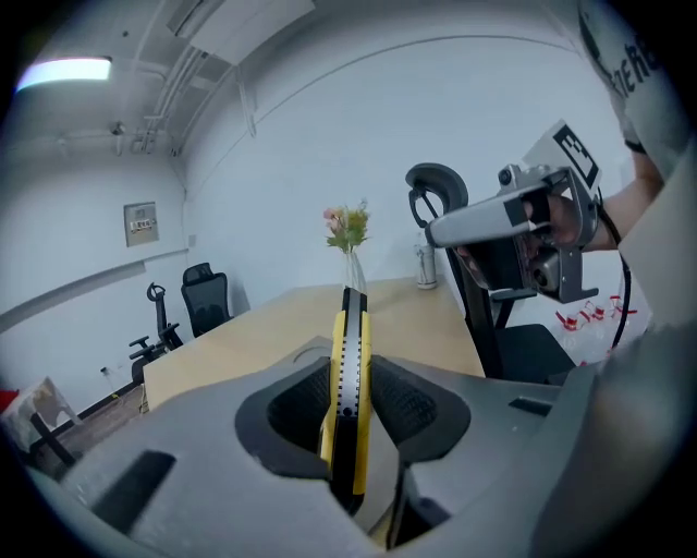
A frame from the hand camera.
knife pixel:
[350, 327]
